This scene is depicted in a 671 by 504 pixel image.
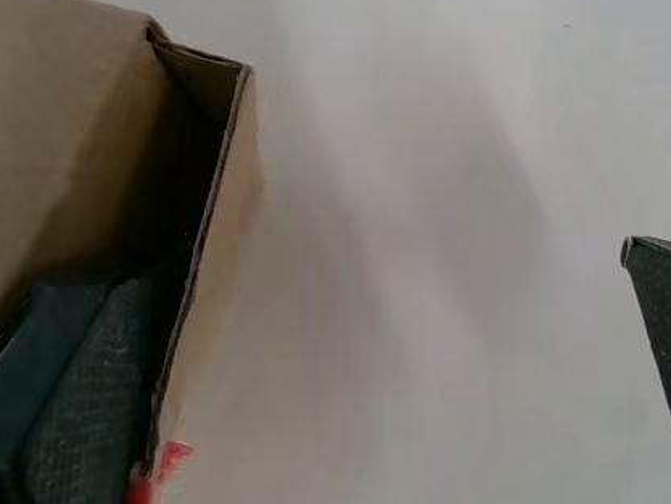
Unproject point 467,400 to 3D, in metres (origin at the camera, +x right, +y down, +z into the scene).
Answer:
(0.028, 0.031, 0.137)

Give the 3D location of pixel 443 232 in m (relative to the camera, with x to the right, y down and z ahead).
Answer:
(0.025, -0.005, 0.149)

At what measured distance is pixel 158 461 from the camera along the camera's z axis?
83 millimetres

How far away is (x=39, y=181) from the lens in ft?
0.281

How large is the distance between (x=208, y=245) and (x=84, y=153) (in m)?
0.021

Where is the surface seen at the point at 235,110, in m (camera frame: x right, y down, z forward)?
(-0.014, -0.020, 0.088)

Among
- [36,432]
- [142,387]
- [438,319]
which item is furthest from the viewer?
[438,319]

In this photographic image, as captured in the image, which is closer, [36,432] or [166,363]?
[36,432]

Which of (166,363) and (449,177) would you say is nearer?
(166,363)

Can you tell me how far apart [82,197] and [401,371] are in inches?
3.11

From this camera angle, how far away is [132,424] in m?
0.078

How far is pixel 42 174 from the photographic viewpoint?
3.39 inches

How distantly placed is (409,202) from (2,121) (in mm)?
89

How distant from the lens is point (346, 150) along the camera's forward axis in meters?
0.156

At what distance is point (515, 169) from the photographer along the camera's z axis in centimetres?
15.0

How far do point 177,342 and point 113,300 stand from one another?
0.046 ft

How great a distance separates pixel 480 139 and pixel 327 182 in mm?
39

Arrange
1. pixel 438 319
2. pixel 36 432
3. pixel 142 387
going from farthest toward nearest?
1. pixel 438 319
2. pixel 142 387
3. pixel 36 432

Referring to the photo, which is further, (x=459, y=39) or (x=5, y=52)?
(x=459, y=39)

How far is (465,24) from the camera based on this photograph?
16.2 cm

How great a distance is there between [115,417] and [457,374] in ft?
0.273

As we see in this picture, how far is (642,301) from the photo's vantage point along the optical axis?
0.309 ft

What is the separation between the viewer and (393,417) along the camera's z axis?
0.139 m
